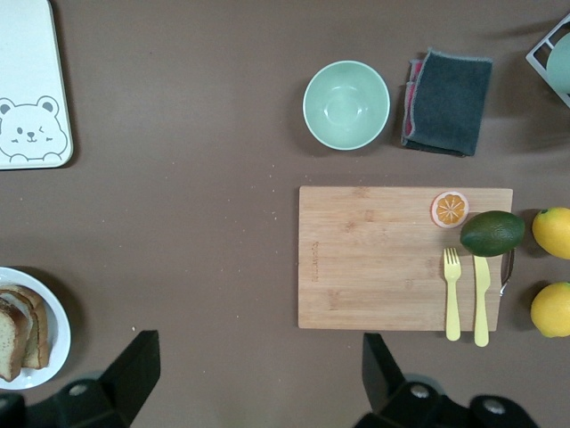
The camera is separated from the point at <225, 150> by 55 cm.
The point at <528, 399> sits 59 cm from the camera.
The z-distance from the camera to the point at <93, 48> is 53 cm.
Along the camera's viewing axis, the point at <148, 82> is 53 cm out.
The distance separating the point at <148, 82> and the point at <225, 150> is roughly 16 cm.
